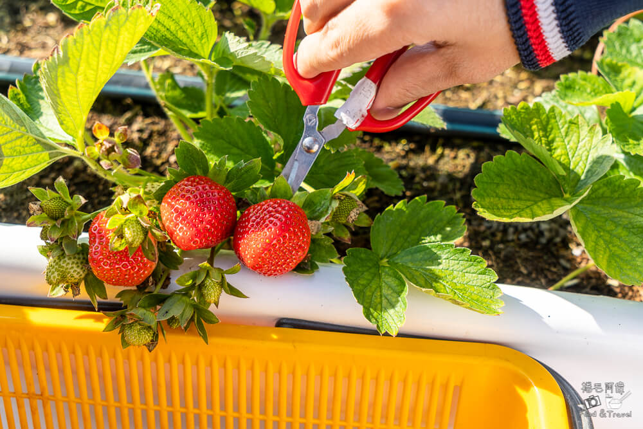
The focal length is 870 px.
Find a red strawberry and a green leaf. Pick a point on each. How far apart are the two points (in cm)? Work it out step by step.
Red strawberry: at (198, 213), depth ≈ 37.4 cm
Green leaf: at (90, 63), depth ≈ 37.8 cm
Difference across the image ≈ 8.1 cm
Depth difference = 37.8 - 37.4 = 0.4 cm
Distance = sqrt(difference across the image^2 + depth difference^2) = sqrt(8.1^2 + 0.4^2) = 8.1 cm
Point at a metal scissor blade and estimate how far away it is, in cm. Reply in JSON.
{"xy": [304, 150], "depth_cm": 41.6}
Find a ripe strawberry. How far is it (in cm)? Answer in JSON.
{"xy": [272, 237], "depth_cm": 37.6}
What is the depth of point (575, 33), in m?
0.339
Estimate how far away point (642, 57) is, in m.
0.504
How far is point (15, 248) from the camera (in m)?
0.411
